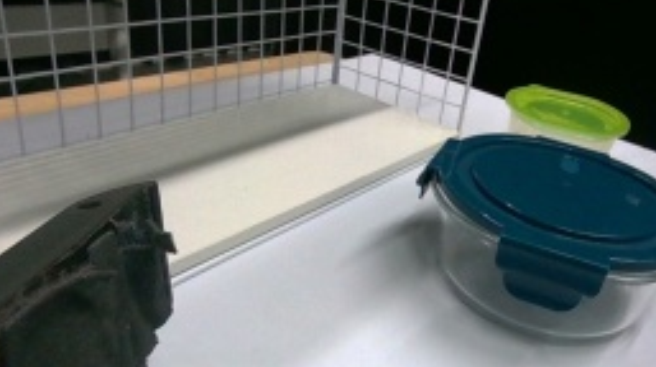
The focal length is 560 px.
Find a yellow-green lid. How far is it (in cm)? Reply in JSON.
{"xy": [570, 115], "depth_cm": 47.0}
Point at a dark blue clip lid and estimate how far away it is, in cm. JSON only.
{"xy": [565, 225], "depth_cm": 26.8}
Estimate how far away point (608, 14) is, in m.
0.851
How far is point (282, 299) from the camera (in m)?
0.296
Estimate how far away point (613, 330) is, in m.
0.297
